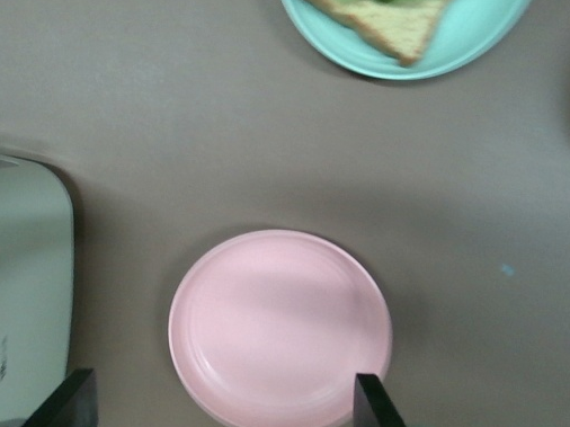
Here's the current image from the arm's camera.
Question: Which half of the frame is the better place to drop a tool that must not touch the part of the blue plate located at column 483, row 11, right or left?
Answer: left

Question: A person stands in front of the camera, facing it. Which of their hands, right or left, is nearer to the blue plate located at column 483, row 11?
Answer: left

